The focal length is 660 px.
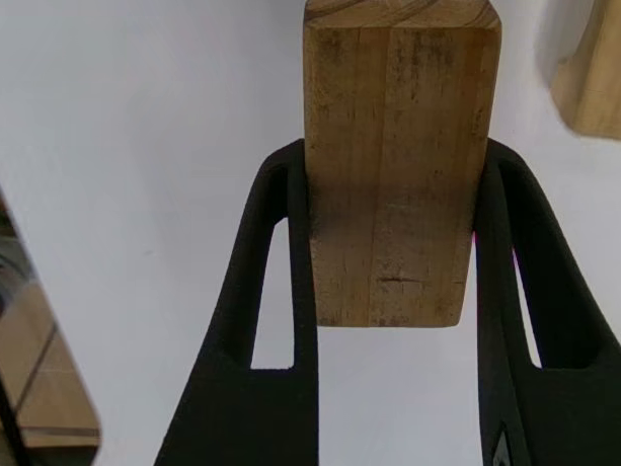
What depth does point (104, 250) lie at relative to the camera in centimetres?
26.7

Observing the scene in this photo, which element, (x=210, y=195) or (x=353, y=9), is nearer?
(x=353, y=9)

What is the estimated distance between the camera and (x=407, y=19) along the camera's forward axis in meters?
0.105

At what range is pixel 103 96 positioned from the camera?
23.1 centimetres

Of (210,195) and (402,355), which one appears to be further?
(402,355)

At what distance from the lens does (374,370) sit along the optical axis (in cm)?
28.7

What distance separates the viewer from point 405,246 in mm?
129

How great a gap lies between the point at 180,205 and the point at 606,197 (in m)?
0.157

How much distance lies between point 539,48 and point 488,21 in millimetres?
114

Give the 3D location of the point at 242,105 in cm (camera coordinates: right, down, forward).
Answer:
(-2.4, -4.5, 22.8)

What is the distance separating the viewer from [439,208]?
12.4 centimetres

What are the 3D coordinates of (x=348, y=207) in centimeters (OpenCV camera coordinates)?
(0.7, -0.5, 12.5)

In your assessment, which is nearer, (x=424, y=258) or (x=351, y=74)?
(x=351, y=74)

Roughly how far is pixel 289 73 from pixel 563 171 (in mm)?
103

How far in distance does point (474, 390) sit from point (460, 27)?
21.5cm

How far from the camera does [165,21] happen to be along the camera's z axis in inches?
8.41

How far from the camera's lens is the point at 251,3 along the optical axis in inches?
8.19

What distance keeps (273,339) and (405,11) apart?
192mm

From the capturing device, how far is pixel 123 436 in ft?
1.069

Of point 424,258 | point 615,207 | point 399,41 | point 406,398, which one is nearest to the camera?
point 399,41

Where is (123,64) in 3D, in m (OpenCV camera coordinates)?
(-0.065, -0.058, 0.223)

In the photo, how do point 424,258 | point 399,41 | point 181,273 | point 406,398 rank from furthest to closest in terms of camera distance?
1. point 406,398
2. point 181,273
3. point 424,258
4. point 399,41

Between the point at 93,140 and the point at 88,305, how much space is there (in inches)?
3.12
